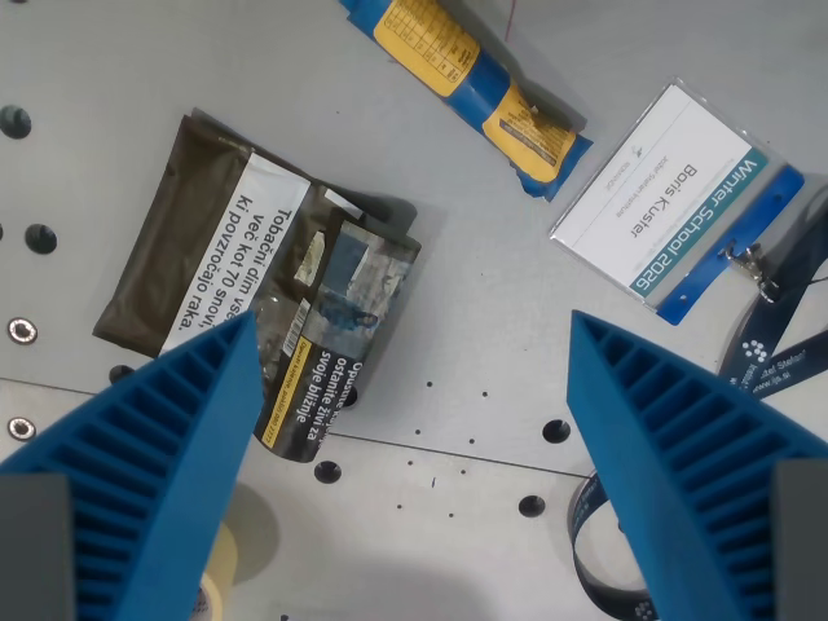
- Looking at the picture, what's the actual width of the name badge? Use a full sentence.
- The physical width of the name badge comes out to 0.105 m.
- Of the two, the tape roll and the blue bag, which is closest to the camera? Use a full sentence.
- Out of the tape roll and the blue bag, closest to the camera is the blue bag.
